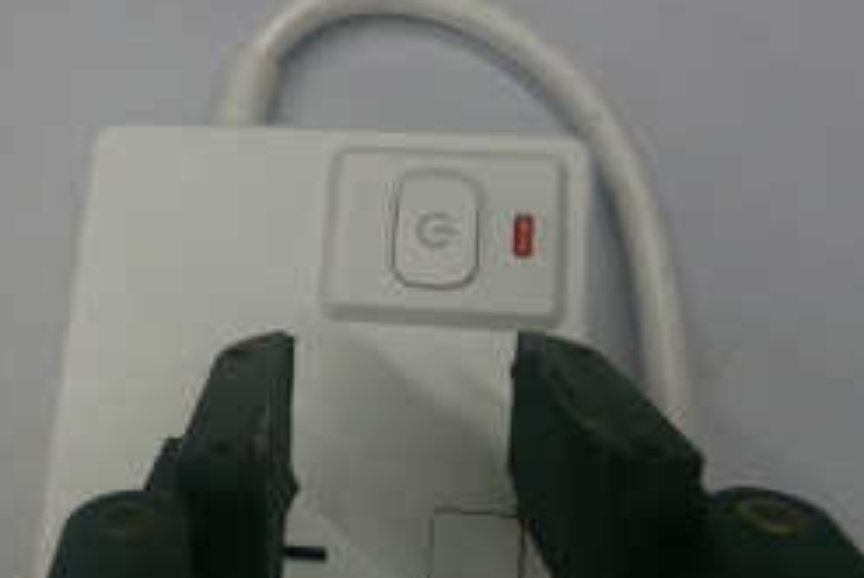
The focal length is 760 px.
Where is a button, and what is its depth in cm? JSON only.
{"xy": [435, 232], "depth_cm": 12.1}
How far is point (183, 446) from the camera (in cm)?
7.4
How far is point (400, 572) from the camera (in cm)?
11.5
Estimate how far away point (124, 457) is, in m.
0.123
